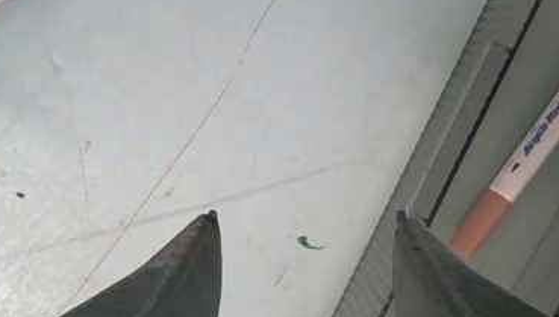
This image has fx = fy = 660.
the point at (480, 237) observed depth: 28.1 centimeters
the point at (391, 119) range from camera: 28.6 centimeters
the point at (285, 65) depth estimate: 27.9 centimeters
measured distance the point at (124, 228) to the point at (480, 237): 15.4 centimeters
